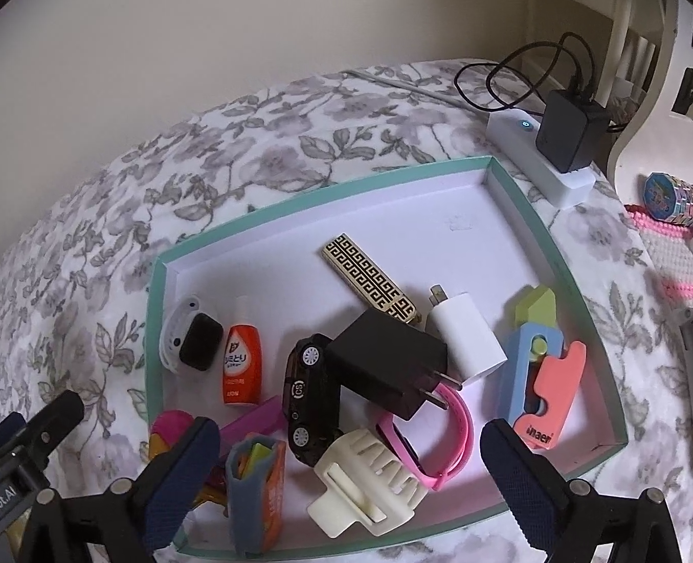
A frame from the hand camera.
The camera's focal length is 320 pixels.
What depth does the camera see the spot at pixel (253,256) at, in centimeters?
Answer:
24.7 cm.
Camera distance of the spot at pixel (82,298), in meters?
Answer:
0.284 m.
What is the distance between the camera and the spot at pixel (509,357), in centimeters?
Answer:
16.5 cm.
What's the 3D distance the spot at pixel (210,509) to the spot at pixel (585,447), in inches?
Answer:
10.1 in.
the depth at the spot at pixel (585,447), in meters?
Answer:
0.137 m.
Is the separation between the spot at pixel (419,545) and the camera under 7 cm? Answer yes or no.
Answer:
No.
